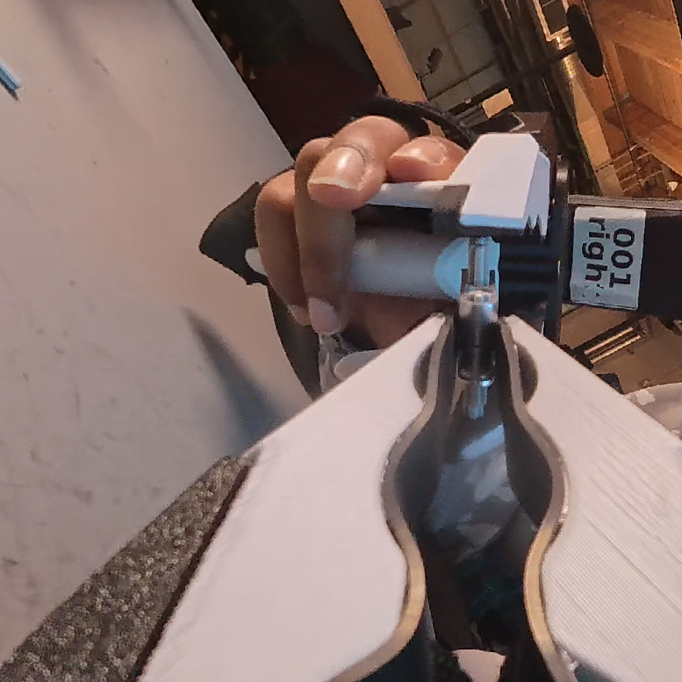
How far does the spot at column 96, row 561 lie from the point of view of this shot?
Answer: Roughly 17.7 cm.
Quick one: the spot at column 369, row 663 nearer the lens than the spot at column 207, row 203? Yes or no?
Answer: Yes.
closest to cam between the spot at column 138, row 242 and the spot at column 254, row 672?
Answer: The spot at column 254, row 672.
